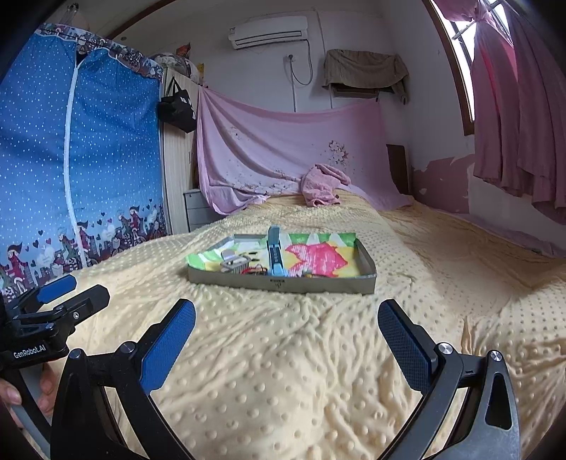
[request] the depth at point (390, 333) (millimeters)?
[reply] 89 millimeters.
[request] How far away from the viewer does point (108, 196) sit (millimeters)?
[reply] 799 millimeters.
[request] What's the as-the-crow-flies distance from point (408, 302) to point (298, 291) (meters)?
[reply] 0.182 meters.
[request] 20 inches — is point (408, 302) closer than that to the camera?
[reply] Yes.
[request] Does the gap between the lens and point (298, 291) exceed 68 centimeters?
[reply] No.
